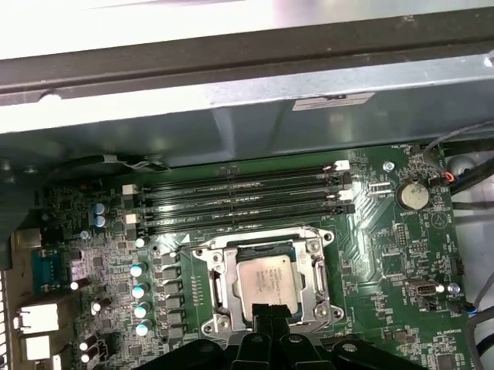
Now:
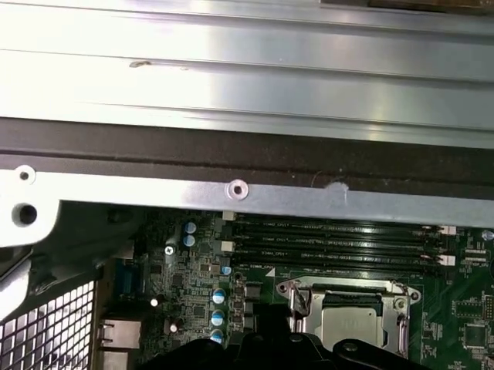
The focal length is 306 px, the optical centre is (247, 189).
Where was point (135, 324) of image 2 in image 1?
[51, 306]
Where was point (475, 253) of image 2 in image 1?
[379, 186]
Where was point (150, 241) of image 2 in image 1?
[65, 230]
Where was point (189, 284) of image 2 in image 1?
[110, 263]
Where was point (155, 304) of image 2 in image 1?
[76, 286]
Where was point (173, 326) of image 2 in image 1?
[95, 305]
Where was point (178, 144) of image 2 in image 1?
moved
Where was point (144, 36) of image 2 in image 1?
[36, 38]
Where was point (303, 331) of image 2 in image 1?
[223, 288]
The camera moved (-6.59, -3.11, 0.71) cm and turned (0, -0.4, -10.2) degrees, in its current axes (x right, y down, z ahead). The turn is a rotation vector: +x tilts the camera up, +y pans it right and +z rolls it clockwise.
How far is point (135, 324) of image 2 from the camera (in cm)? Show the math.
Same point in image 1: (51, 306)
Lens distortion: small
With the camera's turn undone = (51, 306) rotated by (0, 0.4, 10.2) degrees = (36, 269)
Disparity in x = 36 - 135 = -99 px
Pixels from centre = 36 - 247 = -211 px
Depth = (focal length * move right - pixels from centre * move ahead) / disparity = (306 * (-6.59) - (-211) * 0.71) / (-99) = (-2016.54 - (-149.81)) / (-99) = -1866.73 / (-99) = 18.9 cm
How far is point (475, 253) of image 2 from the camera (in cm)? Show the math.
Same point in image 1: (379, 186)
Lens distortion: small
With the camera's turn undone = (379, 186) rotated by (0, 0.4, 10.2) degrees = (380, 210)
Disparity in x = 380 - 475 = -95 px
Pixels from centre = 380 - 247 = 133 px
Depth = (focal length * move right - pixels from centre * move ahead) / disparity = (306 * (-6.59) - 133 * 0.71) / (-95) = (-2016.54 - 94.43) / (-95) = -2110.97 / (-95) = 22.2 cm
